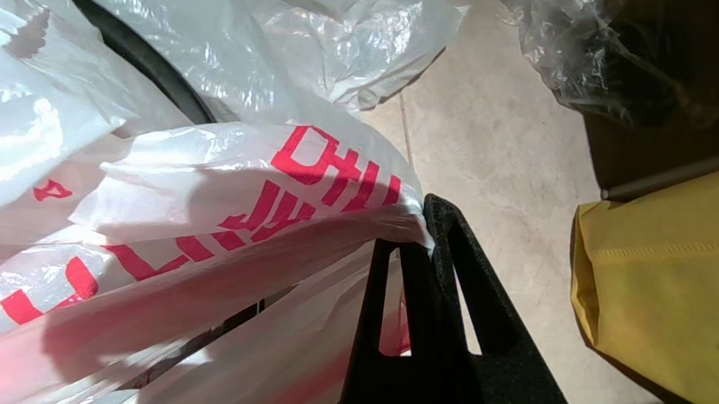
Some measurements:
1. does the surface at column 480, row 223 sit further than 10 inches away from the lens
yes
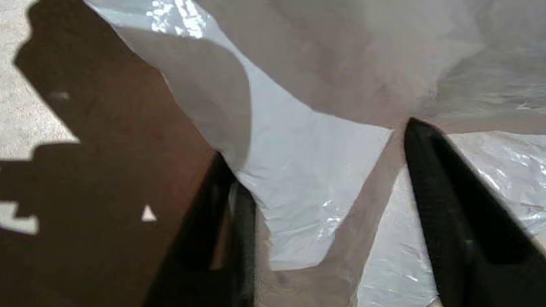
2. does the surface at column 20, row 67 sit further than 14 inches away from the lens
no
